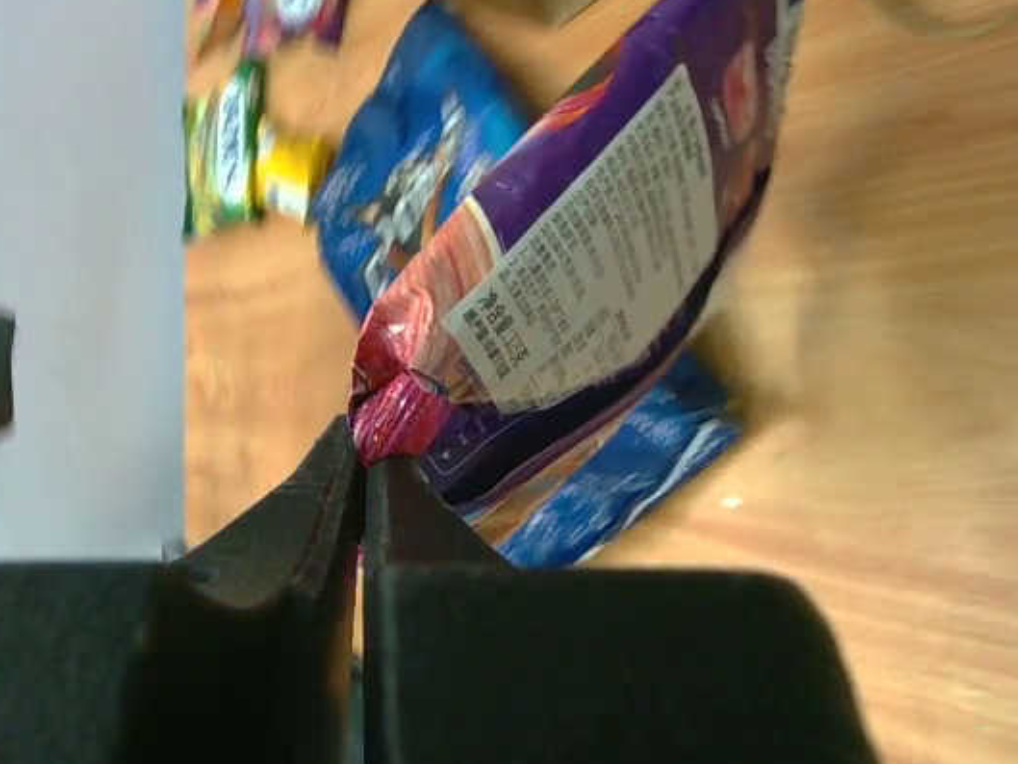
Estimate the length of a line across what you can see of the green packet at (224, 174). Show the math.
Physical size ≈ 12.0 cm
Endpoints: (224, 83), (224, 226)
Size in pixels = 226 − 83 = 143 px
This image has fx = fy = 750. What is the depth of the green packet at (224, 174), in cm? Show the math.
Distance = focal length × physical size / size in pixels = 750 × 12.0 / 143 = 62.9 cm
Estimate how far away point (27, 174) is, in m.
0.763
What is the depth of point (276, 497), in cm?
10.1
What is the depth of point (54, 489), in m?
0.777
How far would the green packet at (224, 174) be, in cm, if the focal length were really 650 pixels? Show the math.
Distance = focal length × physical size / size in pixels = 650 × 12.0 / 143 = 54.5 cm
